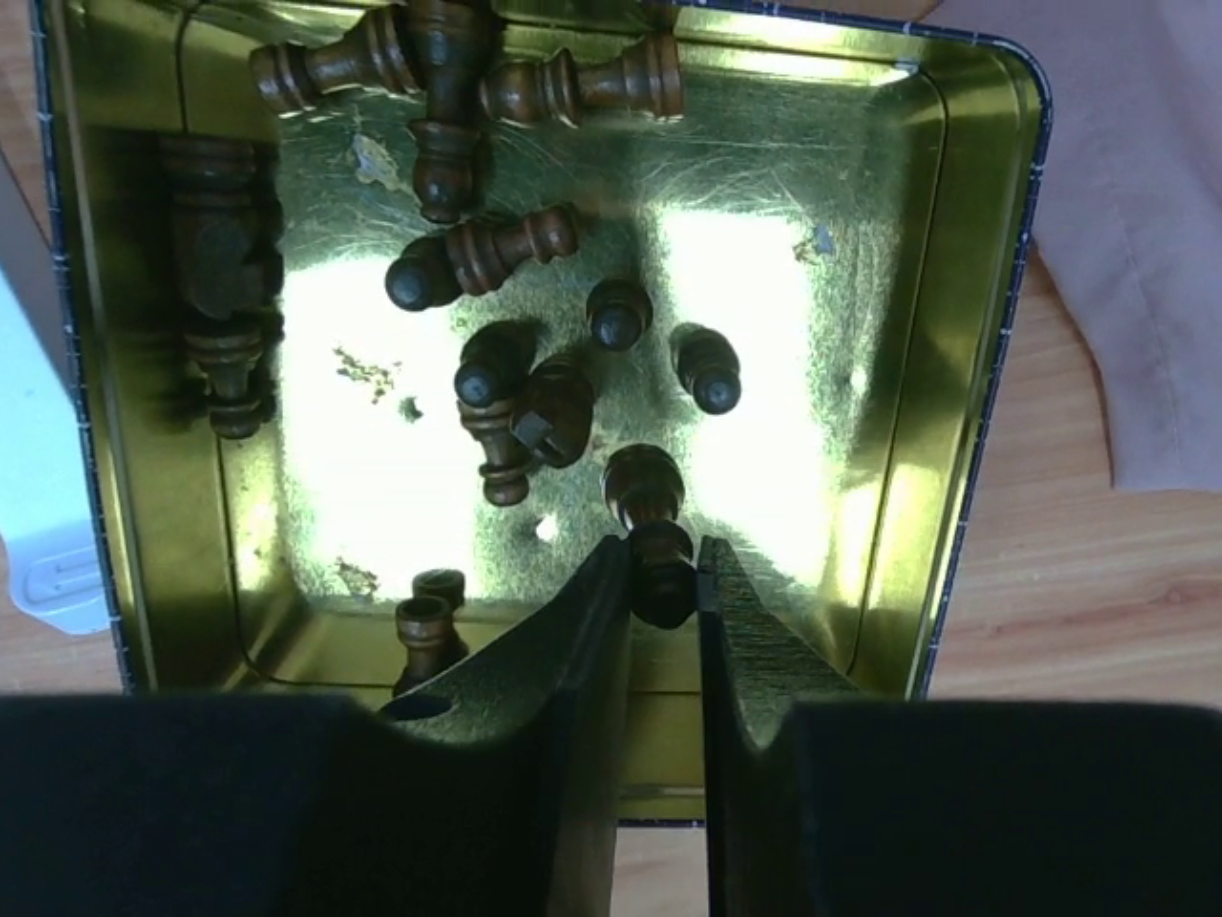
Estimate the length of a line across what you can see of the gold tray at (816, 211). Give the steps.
True span ≈ 17.0 cm
Opposite edges: (81, 352), (1001, 352)
Apparent span = 1001 - 81 = 920 px
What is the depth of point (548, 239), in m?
0.176
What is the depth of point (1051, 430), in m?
0.222
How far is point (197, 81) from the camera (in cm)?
17.4
